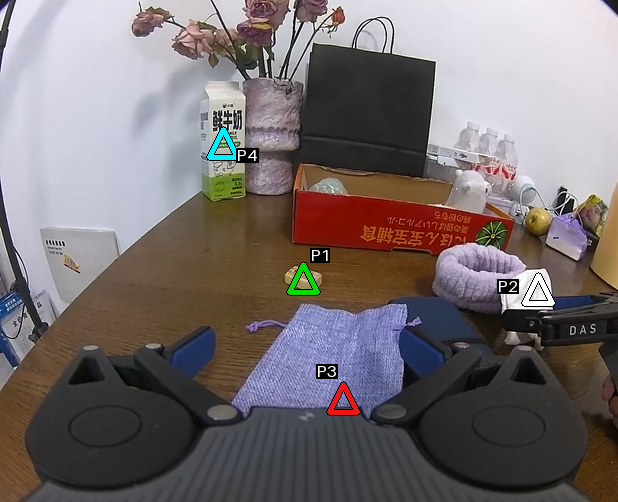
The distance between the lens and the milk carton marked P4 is 48.2cm.
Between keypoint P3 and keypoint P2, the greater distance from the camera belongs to keypoint P2.
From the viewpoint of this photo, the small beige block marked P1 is 27.4cm away.
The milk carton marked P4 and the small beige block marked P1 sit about 34.3cm from each other.
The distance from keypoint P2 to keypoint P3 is 21.6cm.
